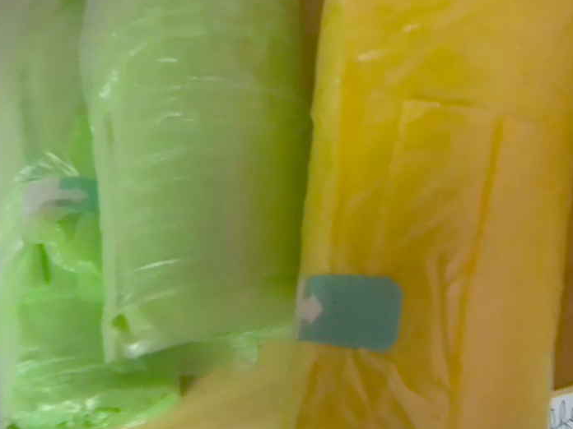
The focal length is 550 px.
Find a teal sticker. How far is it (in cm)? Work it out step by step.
Position in the image: (351, 307)
Endpoints: (298, 305), (399, 316)
Apparent size = sqrt((399 - 298)^2 + (316 - 305)^2) = 102 px
True size ≈ 1.9 cm
Distance from the camera = focal length * true size / apparent size = 550 * 1.9 / 102 = 10.2 cm
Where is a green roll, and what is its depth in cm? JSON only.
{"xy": [192, 57], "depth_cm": 13.0}
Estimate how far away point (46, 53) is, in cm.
16.5
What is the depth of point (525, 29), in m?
0.100
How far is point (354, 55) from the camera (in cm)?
10.9
